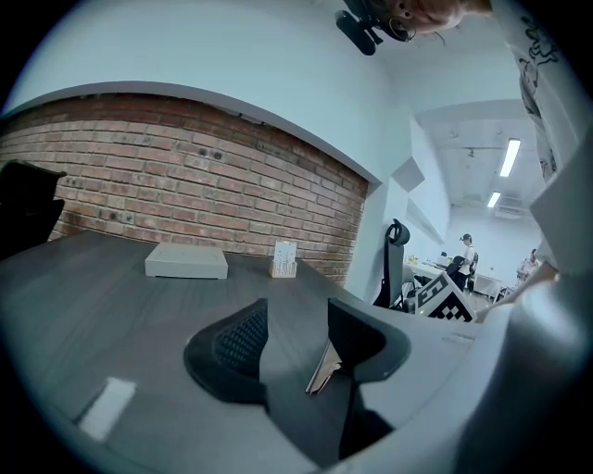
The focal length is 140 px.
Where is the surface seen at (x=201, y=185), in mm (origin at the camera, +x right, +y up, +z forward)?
(-426, 219, 527)

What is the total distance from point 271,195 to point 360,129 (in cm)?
72.6

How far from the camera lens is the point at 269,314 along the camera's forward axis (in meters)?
0.303

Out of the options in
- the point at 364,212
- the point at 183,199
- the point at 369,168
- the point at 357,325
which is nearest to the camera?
the point at 357,325

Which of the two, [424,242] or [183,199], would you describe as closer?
[183,199]

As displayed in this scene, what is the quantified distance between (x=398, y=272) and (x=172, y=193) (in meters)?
1.434

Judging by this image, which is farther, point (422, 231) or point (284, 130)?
point (422, 231)

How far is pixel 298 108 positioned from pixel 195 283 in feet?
2.650

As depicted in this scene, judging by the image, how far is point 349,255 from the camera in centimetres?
107.7

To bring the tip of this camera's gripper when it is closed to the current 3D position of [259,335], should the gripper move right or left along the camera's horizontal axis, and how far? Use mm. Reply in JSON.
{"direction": "left", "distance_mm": 33}

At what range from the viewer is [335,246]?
3.222 feet

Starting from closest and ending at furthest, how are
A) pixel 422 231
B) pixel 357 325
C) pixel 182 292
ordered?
pixel 357 325, pixel 182 292, pixel 422 231

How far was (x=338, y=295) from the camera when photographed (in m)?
0.470

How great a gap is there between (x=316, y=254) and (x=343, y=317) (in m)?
0.839

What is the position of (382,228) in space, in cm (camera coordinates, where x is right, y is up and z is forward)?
(61.0, 5.1, 93.0)

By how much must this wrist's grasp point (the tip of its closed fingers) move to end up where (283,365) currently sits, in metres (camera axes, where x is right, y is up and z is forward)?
(-0.033, -0.158, 0.068)

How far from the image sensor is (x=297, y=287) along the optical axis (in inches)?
18.77

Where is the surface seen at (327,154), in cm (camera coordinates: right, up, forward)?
(18.4, 51.3, 80.2)

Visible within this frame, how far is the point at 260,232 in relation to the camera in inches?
27.64

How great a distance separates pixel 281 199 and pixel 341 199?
1.450ft

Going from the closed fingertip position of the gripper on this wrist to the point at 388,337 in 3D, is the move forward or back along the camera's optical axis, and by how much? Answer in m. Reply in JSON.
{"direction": "back", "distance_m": 0.065}

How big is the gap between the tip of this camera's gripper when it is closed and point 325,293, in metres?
0.401

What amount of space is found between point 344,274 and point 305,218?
0.604 meters

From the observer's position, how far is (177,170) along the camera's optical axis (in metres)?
0.461

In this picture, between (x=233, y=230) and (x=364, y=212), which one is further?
(x=364, y=212)

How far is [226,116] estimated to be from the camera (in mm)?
498

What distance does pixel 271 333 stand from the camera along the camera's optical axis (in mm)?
244
